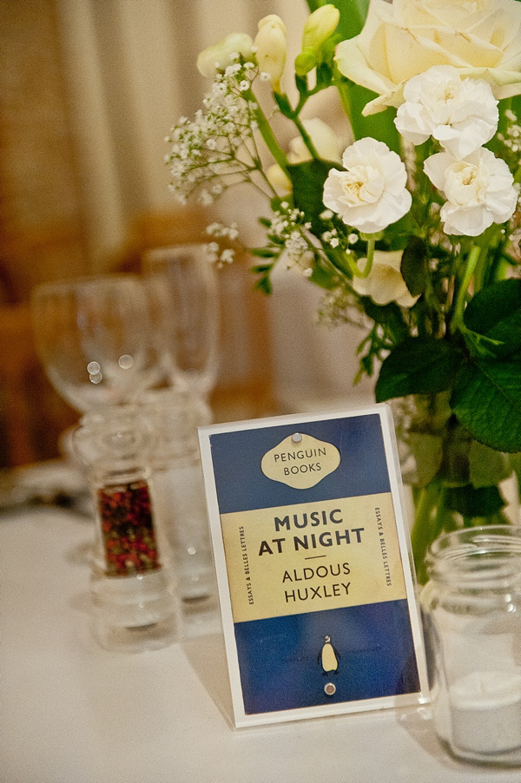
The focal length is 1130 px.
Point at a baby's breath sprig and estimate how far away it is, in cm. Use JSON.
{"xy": [219, 139], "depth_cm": 63.3}
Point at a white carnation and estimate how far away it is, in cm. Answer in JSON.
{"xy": [448, 110], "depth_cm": 52.6}
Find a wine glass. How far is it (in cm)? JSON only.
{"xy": [185, 313], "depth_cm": 96.1}
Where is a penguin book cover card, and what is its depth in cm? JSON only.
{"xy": [313, 566], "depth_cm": 57.5}
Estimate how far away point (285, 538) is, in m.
0.578
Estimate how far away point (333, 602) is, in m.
0.573
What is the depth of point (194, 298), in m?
0.962
